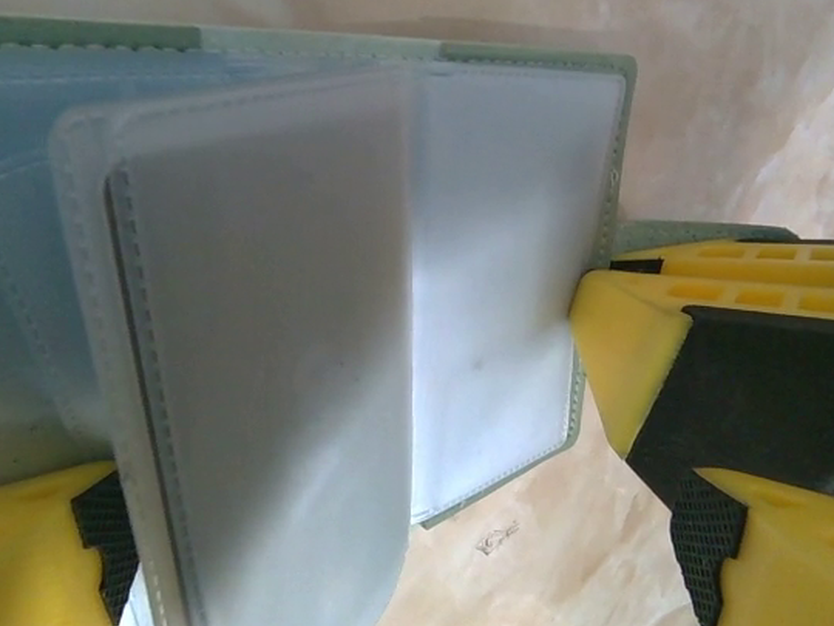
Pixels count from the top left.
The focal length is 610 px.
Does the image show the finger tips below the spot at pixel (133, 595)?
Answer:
No.
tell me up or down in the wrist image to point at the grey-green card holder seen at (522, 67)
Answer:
Go up.
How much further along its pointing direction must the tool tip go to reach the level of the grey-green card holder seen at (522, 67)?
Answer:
0.055m in the pointing direction.
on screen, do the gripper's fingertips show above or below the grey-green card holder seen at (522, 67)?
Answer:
The gripper's fingertips appear below the grey-green card holder seen at (522, 67) in the photo.
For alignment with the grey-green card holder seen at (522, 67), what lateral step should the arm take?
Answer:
About 0.022m right.
